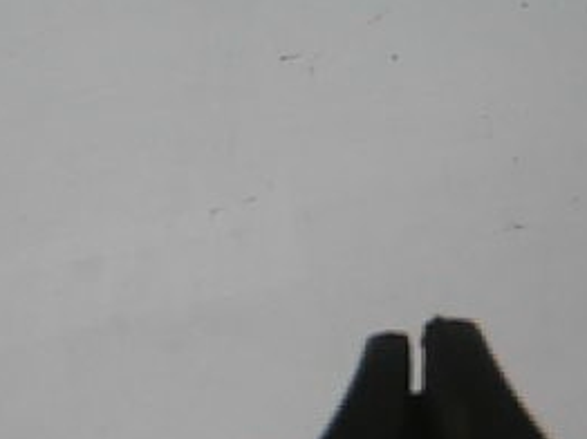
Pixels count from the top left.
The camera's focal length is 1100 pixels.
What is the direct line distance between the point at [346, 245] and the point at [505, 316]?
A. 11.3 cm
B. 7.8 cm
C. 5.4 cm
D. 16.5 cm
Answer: C.
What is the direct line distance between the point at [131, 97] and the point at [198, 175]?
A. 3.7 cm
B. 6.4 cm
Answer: A.
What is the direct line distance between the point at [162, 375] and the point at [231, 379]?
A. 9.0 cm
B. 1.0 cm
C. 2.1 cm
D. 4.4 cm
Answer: C.
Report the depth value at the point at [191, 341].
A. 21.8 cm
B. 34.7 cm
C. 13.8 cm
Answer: B.
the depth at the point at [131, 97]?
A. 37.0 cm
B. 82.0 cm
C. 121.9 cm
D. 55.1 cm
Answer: A.
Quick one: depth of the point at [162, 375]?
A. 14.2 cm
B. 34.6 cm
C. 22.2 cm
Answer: B.
